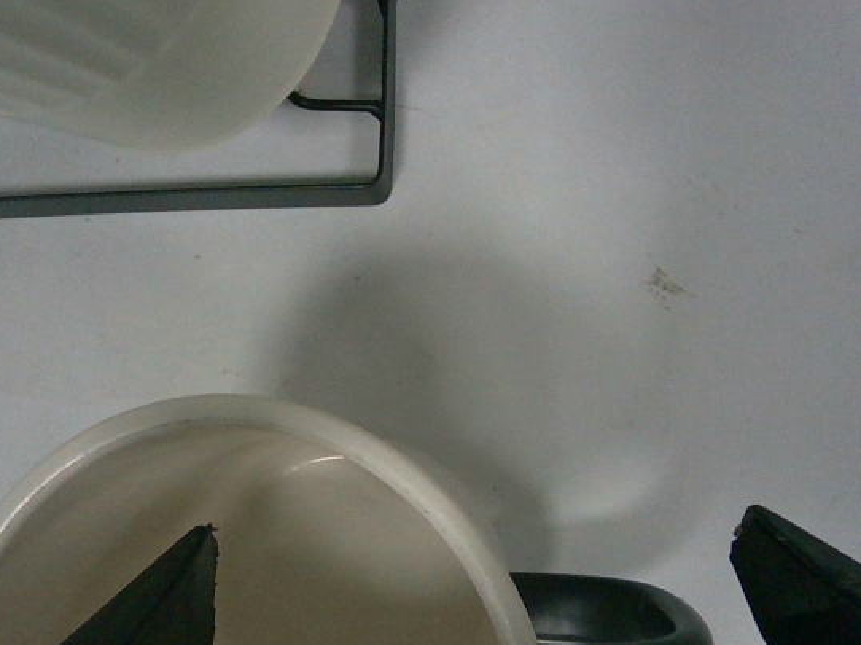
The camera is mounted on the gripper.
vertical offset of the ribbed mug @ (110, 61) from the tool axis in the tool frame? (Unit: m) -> Move 0.065 m up.
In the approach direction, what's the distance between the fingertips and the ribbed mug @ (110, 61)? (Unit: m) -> Something like 0.019 m.
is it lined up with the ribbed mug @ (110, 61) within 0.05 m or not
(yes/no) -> no
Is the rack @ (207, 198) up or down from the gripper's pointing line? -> Move up.
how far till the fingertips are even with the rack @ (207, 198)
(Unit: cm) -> Still 11.6 cm.
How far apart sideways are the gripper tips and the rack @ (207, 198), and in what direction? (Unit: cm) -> It comes to 6.5 cm to the left.
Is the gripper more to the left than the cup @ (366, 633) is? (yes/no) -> no
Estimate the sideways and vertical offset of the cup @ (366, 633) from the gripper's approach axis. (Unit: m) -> Move 0.016 m to the left and 0.067 m down.
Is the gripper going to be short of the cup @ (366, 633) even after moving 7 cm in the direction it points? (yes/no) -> no
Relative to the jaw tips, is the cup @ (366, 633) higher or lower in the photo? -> The cup @ (366, 633) is lower in the photo.
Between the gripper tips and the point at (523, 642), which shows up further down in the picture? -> The point at (523, 642) is further down in the picture.
